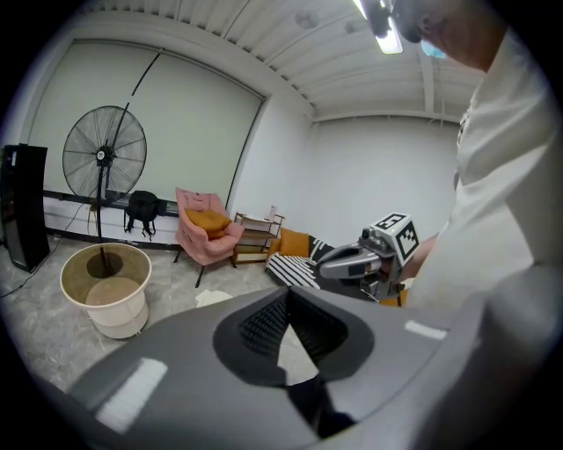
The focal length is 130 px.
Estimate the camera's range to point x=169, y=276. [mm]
1078 mm
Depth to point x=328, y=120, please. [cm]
204.2 cm
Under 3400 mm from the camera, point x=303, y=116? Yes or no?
yes
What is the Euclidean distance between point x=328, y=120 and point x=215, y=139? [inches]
78.7 in
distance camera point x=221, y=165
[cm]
177.5 cm
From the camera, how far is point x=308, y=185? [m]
2.252 m
